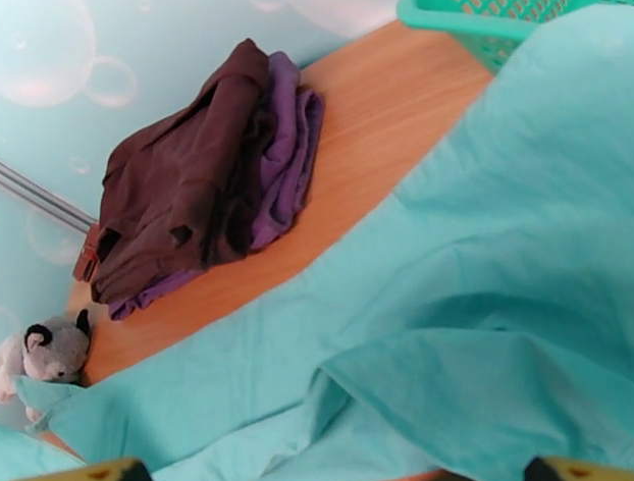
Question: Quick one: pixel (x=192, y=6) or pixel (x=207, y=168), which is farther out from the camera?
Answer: pixel (x=192, y=6)

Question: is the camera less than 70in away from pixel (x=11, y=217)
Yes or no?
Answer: yes

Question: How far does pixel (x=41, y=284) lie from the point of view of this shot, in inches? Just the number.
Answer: 29.6

